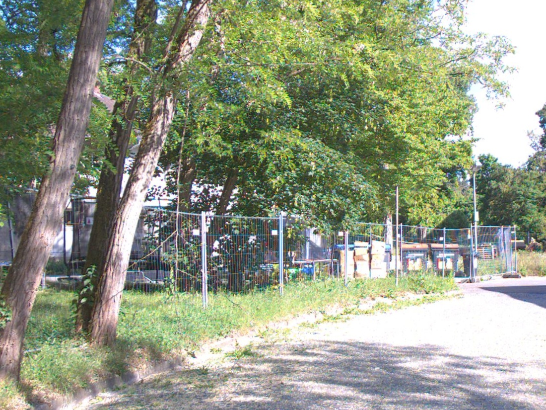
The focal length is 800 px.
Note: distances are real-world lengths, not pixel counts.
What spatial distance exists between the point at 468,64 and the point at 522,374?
1235 cm

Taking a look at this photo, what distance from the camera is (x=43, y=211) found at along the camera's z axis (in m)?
7.51

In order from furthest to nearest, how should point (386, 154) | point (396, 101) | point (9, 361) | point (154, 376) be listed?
point (386, 154) > point (396, 101) > point (154, 376) > point (9, 361)

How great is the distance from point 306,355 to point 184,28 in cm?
445

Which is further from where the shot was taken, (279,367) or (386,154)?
(386,154)

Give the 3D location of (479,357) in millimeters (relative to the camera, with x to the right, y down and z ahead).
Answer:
(2740, 1932, 10407)

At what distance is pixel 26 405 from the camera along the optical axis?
7362 mm

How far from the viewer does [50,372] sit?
807 cm

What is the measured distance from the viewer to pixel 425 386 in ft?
27.7

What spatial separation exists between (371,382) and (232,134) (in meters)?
10.9

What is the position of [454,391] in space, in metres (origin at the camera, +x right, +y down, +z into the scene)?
(1.89, 1.86, 8.18)

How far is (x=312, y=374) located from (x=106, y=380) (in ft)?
7.62

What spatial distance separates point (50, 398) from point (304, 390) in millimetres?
2500

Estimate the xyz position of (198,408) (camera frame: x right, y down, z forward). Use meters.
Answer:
(-0.71, 1.84, 7.65)

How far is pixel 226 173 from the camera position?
19222 millimetres

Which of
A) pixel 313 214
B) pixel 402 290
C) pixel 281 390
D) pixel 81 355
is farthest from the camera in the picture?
pixel 402 290

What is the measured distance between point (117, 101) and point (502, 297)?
14.0 metres

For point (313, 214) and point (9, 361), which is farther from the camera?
point (313, 214)

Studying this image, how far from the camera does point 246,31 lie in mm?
8874

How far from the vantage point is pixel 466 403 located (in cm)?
754

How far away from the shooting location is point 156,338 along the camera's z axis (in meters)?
10.6

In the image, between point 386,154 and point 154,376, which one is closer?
point 154,376

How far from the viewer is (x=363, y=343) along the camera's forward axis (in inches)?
479
